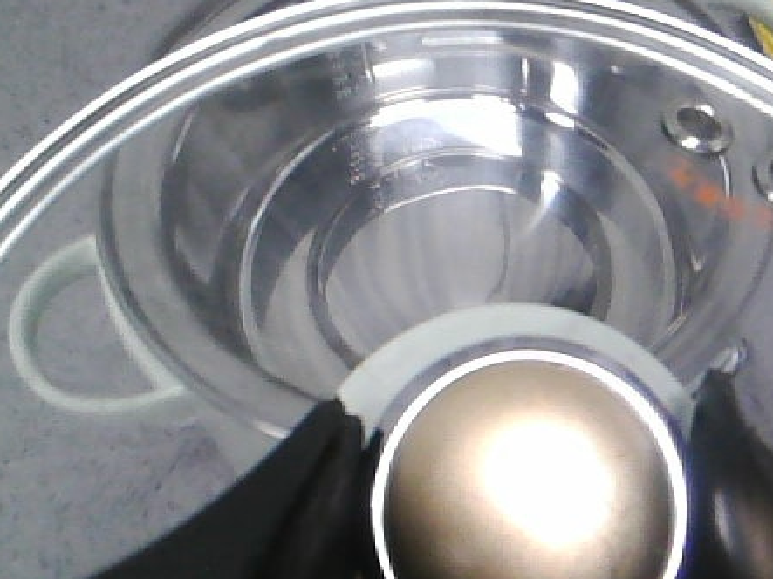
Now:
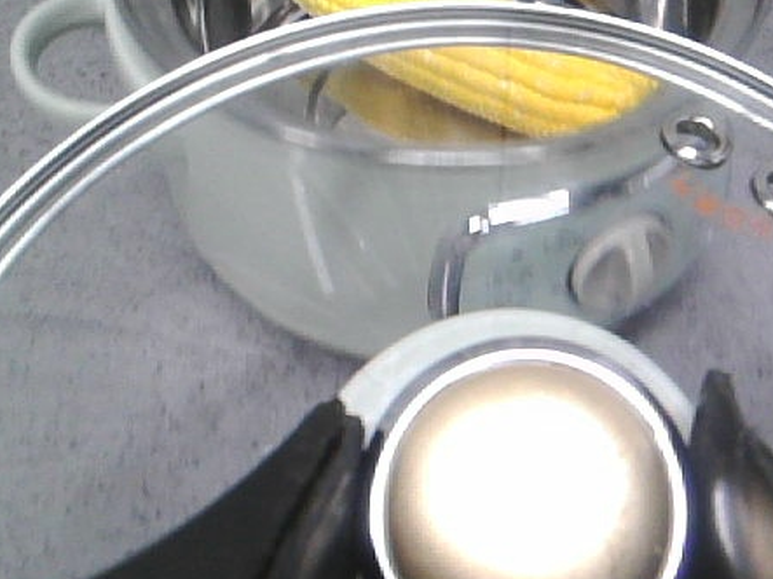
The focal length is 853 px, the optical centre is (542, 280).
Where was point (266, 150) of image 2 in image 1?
hidden
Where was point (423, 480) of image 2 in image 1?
moved
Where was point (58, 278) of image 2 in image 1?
[74, 471]
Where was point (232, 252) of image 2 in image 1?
hidden
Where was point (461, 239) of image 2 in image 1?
hidden
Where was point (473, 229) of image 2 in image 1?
hidden
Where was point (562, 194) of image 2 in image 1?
hidden
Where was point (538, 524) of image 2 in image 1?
moved
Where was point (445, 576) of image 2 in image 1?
moved
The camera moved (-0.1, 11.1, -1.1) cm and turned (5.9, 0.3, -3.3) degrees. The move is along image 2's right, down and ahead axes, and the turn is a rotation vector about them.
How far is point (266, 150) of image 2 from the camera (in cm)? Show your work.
Same point in image 1: hidden, so can't triangulate
Depth by eye ~ 25.8 cm
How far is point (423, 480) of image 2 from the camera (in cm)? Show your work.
Same point in image 1: it moved, so can't triangulate
Depth by eye ~ 10.7 cm
